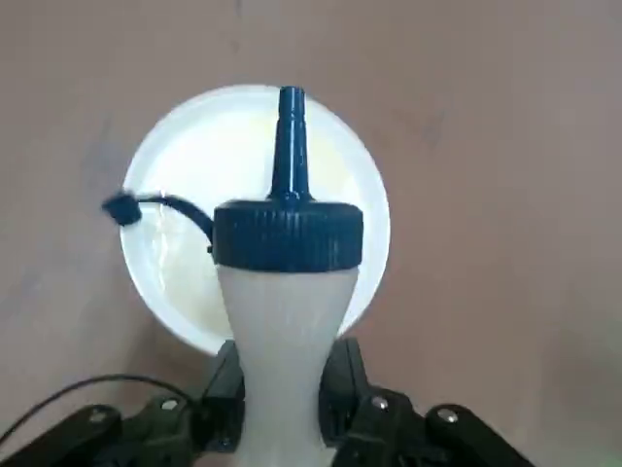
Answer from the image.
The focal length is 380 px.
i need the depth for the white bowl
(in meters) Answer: about 0.253m
